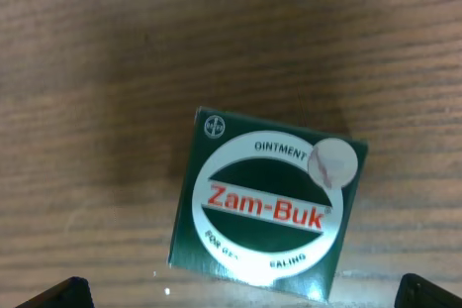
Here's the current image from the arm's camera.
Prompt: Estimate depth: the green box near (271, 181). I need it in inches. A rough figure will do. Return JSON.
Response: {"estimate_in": 5}

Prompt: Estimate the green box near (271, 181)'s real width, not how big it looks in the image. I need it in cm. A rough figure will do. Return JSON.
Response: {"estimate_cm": 6}

